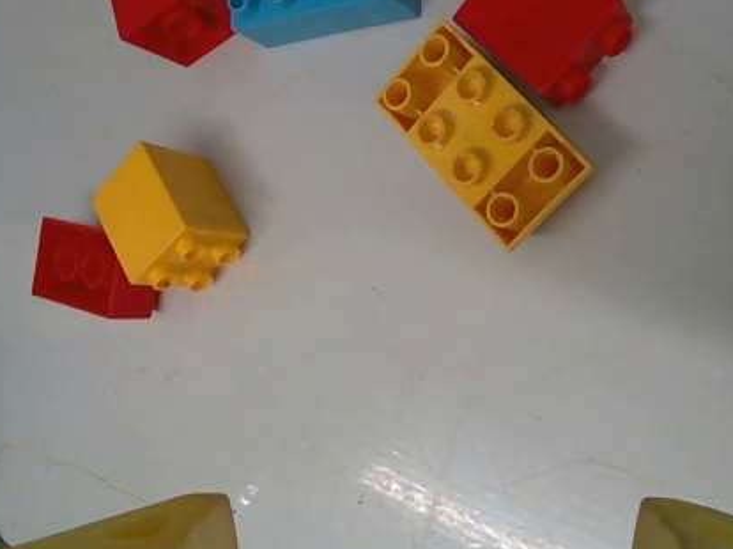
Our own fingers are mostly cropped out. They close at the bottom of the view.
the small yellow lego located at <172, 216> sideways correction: left 9 centimeters
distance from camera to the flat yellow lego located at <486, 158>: 19 centimeters
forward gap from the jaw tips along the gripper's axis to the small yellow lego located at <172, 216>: 14 centimeters
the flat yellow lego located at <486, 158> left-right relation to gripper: right
